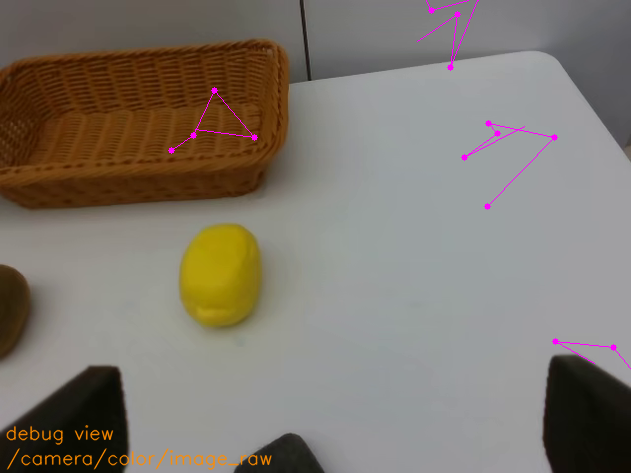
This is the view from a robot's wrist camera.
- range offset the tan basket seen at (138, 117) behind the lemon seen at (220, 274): 23.3 cm
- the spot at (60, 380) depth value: 43.7 cm
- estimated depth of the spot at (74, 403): 9.9 cm
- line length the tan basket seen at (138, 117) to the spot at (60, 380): 32.0 cm
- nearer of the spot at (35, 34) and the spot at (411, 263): the spot at (411, 263)
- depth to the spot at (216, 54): 61.6 cm
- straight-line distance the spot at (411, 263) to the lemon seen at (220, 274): 16.0 cm
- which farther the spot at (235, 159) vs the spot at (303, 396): the spot at (235, 159)
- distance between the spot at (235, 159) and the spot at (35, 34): 31.7 cm
